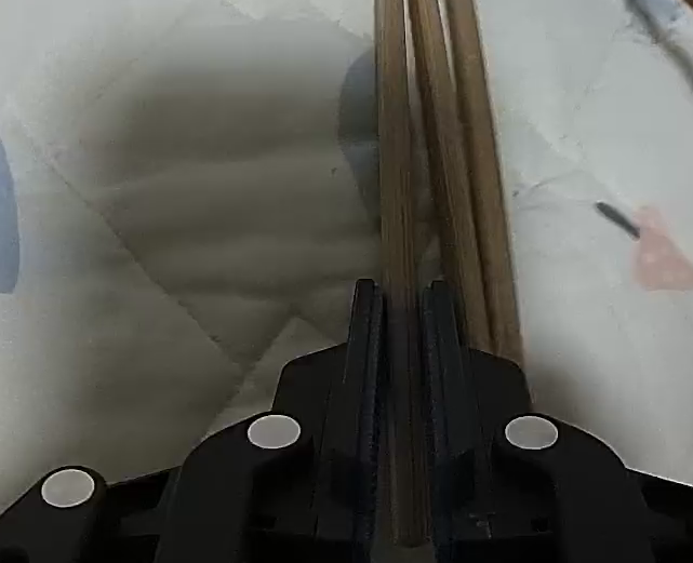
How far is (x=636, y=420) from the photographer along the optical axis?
0.14m

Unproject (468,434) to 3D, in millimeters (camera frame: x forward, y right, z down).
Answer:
(84, 15, 20)

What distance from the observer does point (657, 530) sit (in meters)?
0.07

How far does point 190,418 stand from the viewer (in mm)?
121

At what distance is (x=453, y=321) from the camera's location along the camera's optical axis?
10.8cm

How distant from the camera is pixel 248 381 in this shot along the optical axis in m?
0.12

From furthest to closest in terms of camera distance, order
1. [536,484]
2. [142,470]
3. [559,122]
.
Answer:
[559,122], [142,470], [536,484]

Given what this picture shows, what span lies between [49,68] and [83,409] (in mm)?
77

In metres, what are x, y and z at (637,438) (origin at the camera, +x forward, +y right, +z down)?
(0.136, 0.063, 0.037)

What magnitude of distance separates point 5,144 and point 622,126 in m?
0.15

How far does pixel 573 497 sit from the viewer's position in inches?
2.85

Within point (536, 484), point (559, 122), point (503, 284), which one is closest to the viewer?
point (536, 484)

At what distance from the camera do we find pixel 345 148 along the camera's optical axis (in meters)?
0.15

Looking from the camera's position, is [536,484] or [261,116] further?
[261,116]

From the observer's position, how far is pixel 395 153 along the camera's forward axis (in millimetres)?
143

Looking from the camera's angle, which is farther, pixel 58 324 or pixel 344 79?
pixel 344 79

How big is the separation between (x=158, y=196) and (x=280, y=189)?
26 mm

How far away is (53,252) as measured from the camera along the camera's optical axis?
124mm

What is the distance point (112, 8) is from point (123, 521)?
12.1 cm

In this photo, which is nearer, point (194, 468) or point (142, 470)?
point (194, 468)

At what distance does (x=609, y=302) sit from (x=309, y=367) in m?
0.08

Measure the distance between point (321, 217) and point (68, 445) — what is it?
69 mm

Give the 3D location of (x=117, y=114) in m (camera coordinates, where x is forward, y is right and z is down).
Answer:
(0.137, -0.051, -0.035)
